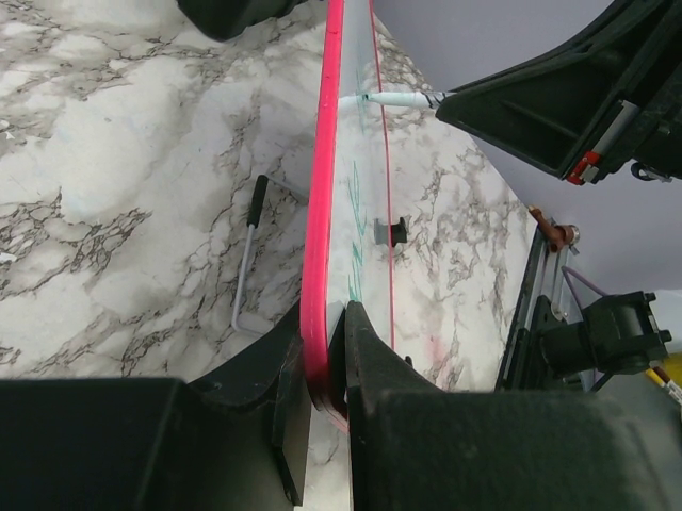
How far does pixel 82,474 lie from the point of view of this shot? 1.2 inches, roughly.
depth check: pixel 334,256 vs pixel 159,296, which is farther I think pixel 159,296.
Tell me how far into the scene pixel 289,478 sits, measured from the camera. Close to 3.5 inches.
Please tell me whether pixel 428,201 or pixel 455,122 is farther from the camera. Probably pixel 428,201.
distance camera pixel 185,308 I'd estimate 11.7 inches.
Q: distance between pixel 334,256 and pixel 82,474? Close to 3.9 inches.
